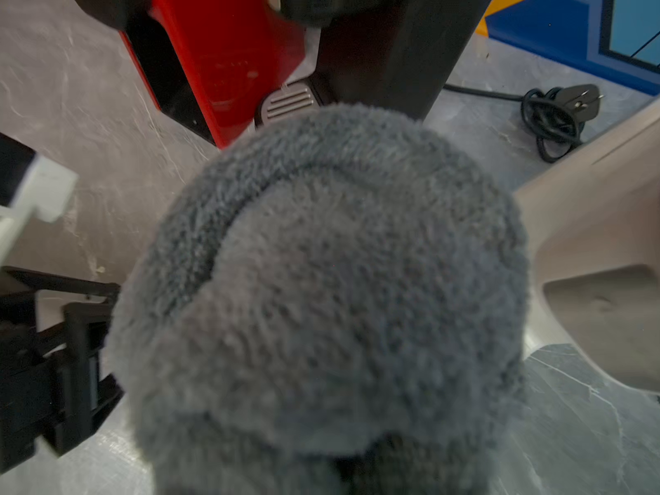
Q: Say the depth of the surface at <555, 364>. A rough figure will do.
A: Roughly 11 in
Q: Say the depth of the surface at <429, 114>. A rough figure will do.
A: Roughly 14 in
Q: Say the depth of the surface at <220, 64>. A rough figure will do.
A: Roughly 10 in
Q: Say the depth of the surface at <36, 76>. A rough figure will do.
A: Roughly 12 in
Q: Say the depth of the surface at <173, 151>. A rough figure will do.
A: Roughly 12 in
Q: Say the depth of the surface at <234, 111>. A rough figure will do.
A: Roughly 12 in
